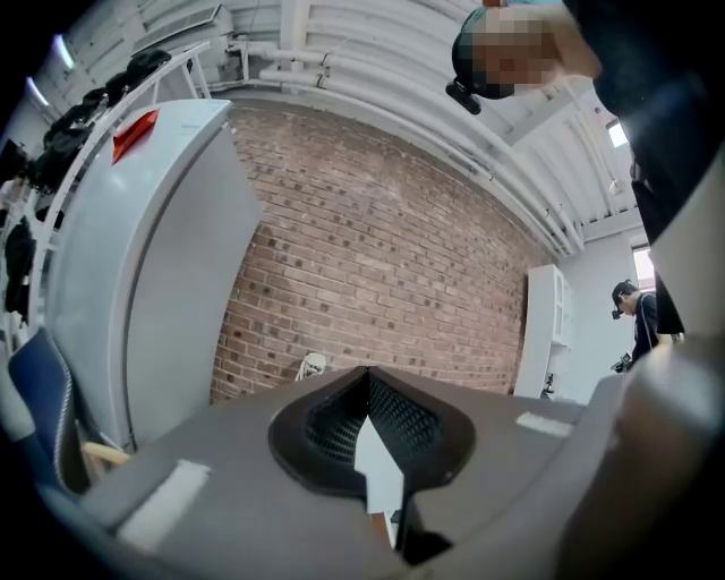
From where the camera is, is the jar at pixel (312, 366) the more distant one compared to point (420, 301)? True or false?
false
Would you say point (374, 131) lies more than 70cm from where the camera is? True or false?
true
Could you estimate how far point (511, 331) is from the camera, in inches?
45.5
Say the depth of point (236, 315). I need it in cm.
69.0
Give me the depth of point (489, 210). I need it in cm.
124.4
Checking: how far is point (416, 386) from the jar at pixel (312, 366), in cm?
67.4
